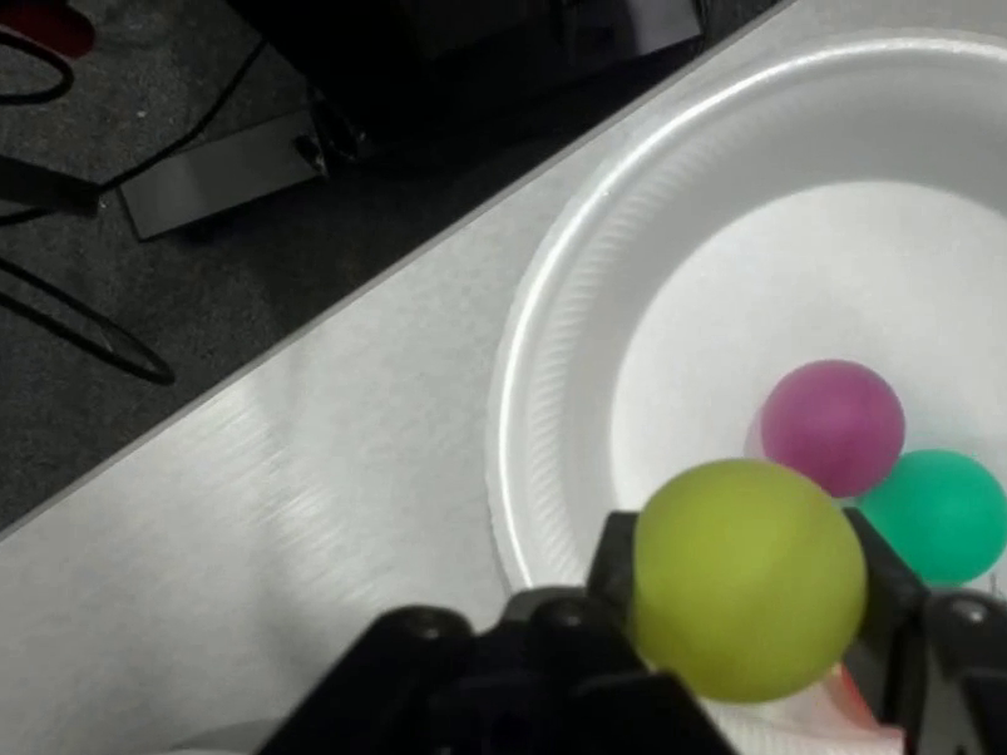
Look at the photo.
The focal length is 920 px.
What distance separates the purple ball at (834, 427) from the camera in centimeters?
Its depth is about 24.9 cm.
What's the range from the camera to the yellow-green ball at (749, 577) in centimeters?
14.3 cm, roughly.
Determine the physical width of the yellow-green ball at (749, 577). Answer in centimeters.
Maybe 3.8 cm.
distance from camera to the white plate in centimeters?
Estimated at 27.6 cm.
